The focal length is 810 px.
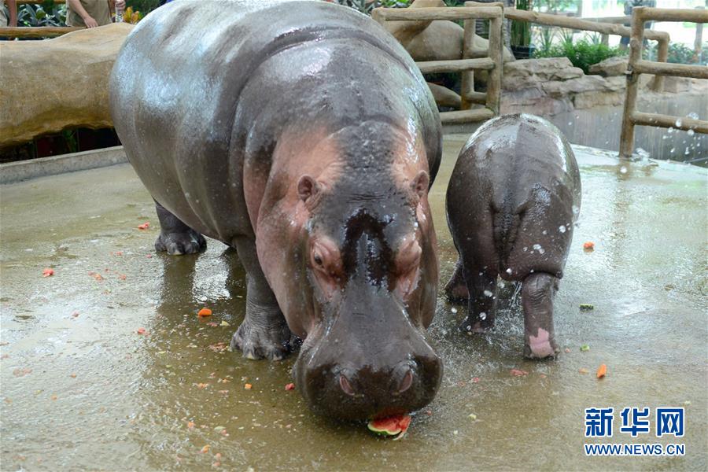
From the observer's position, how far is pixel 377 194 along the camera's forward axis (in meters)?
2.46

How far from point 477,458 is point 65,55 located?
580cm

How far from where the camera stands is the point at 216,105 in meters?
3.03

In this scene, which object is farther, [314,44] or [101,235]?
[101,235]

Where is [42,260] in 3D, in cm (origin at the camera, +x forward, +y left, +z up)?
(454, 174, -14)

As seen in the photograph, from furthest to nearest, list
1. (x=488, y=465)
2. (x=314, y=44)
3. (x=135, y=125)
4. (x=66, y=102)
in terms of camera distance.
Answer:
(x=66, y=102)
(x=135, y=125)
(x=314, y=44)
(x=488, y=465)

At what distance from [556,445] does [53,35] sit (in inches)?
266

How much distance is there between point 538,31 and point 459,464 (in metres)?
11.2

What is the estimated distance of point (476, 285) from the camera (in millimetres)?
3383

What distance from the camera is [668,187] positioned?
6.19m

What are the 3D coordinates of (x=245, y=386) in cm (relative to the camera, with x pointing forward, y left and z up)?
(303, 41, -56)

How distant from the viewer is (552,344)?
126 inches

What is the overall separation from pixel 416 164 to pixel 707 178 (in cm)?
468

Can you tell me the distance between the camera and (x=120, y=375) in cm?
314

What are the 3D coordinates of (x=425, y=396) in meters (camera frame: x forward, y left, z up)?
(2.49, -0.22, -0.49)

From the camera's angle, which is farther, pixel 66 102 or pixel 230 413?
pixel 66 102

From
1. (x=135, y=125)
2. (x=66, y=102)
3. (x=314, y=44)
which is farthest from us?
(x=66, y=102)

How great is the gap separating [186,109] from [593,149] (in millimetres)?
5536

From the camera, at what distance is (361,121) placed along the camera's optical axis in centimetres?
263

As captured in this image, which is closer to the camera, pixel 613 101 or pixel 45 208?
pixel 45 208

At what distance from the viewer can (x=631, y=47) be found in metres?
7.32

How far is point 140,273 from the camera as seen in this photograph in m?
4.36

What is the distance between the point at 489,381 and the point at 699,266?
185 centimetres
